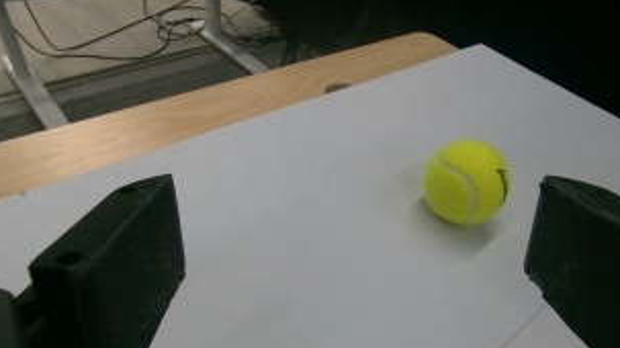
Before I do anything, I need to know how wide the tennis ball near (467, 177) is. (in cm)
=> 6.3 centimeters or so.
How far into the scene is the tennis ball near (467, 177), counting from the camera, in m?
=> I'd say 0.325 meters.
